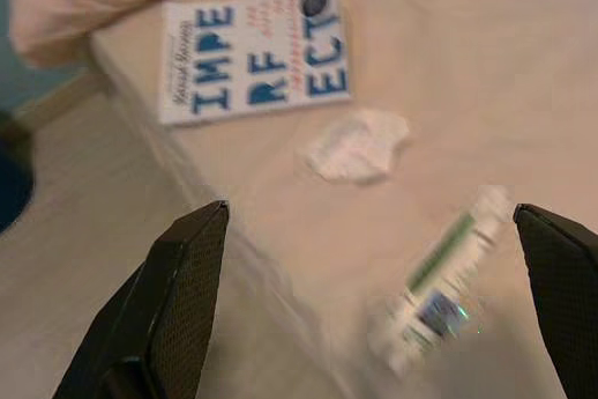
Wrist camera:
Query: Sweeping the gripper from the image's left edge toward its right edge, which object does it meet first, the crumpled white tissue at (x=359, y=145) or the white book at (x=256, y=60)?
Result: the white book
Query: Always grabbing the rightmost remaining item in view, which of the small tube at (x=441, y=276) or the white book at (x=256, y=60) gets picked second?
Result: the white book
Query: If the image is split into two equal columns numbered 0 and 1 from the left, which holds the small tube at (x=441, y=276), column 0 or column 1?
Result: column 1
